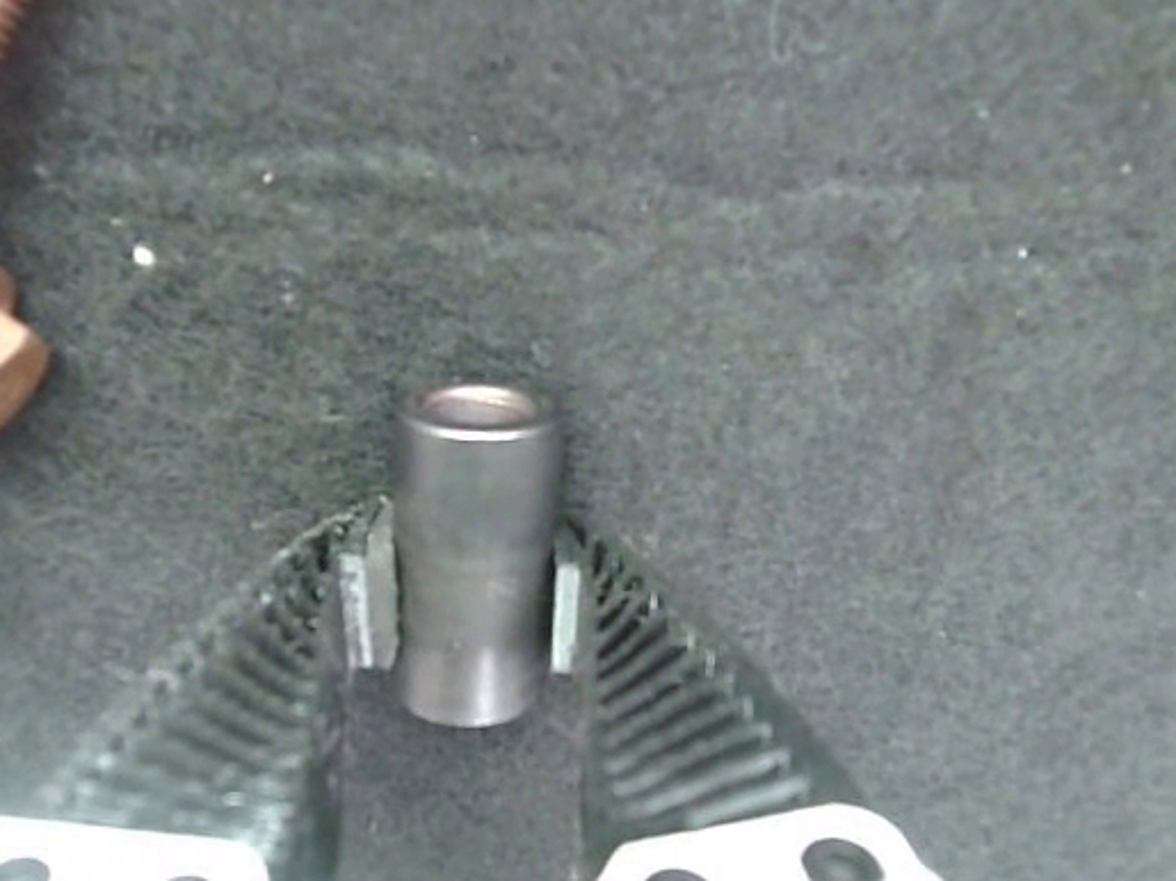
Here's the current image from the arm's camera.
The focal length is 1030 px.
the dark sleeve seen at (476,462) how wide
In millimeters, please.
16 millimetres
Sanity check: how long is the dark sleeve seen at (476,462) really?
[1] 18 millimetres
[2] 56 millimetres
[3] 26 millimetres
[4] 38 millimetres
4
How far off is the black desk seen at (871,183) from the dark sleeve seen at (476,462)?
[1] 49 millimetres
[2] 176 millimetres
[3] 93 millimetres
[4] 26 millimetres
1
